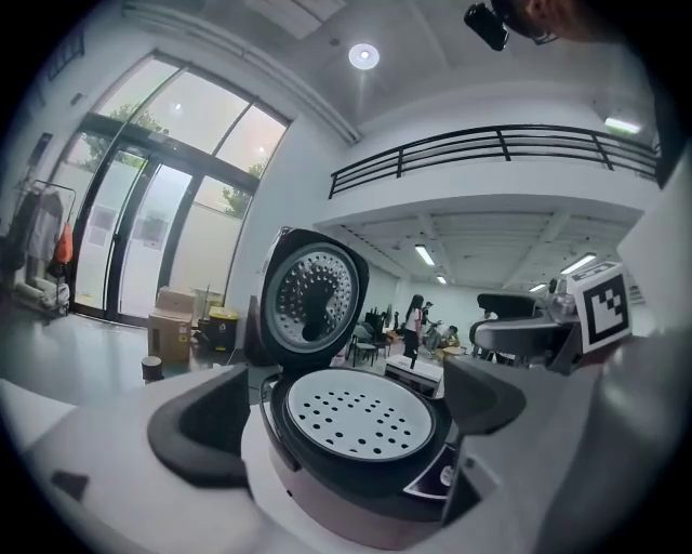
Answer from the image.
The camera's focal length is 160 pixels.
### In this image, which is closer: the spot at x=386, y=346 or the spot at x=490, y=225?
The spot at x=490, y=225

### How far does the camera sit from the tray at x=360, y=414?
0.24m

